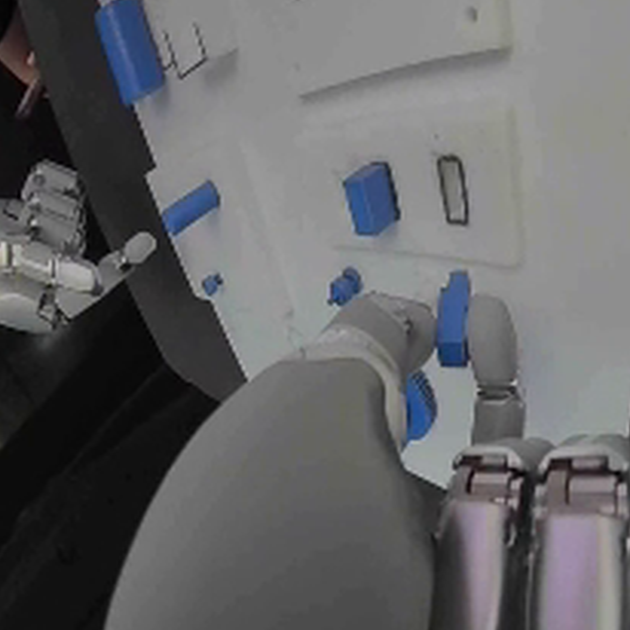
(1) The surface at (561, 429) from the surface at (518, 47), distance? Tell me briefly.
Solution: I get 14.3 cm.
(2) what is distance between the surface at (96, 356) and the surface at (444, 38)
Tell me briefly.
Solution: About 140.9 cm apart.
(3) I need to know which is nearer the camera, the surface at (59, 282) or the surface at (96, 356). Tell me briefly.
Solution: It's the surface at (59, 282).
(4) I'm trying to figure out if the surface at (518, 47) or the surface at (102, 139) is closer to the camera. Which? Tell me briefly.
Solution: Pretty sure it's the surface at (518, 47).
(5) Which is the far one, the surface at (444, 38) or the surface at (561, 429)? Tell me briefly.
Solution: My answer is the surface at (561, 429).
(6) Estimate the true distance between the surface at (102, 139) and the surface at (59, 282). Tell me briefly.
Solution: approx 26.1 cm
